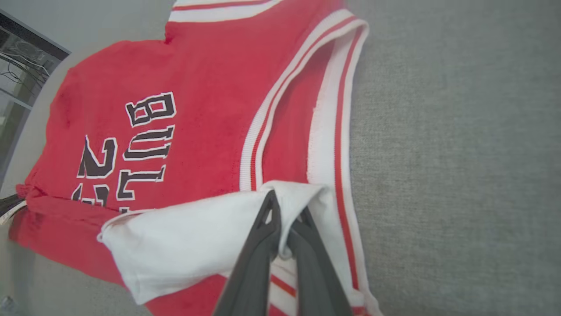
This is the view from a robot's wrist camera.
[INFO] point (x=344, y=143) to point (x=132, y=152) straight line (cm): 17.0
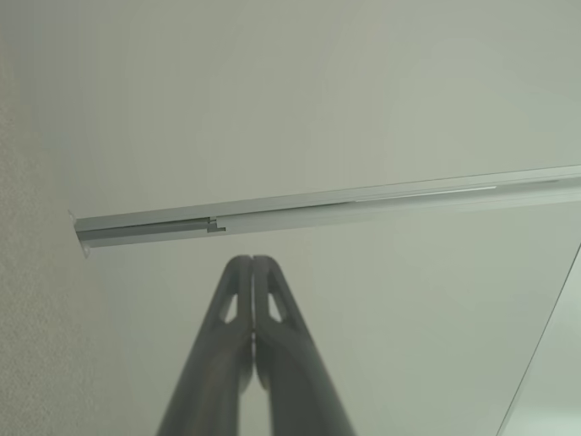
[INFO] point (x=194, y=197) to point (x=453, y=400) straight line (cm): 83.0
